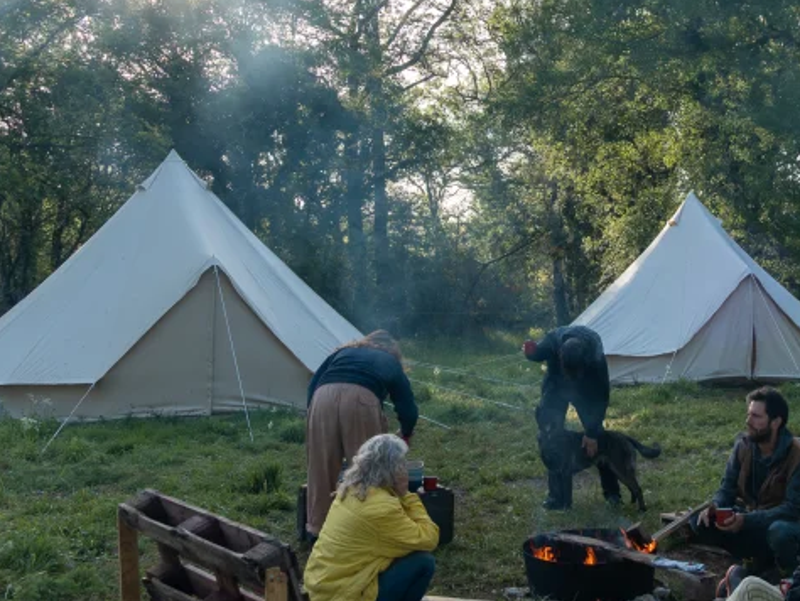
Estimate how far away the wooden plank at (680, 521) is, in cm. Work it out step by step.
Endpoints: (652, 542), (706, 503)
Real size ~ 36.0 cm
Apparent size = sqrt((706 - 652)**2 + (542 - 503)**2) = 67 px
Focal length ~ 1040 px
Depth = focal length * real size / apparent size = 1040 * 36.0 / 67 = 558.8 cm
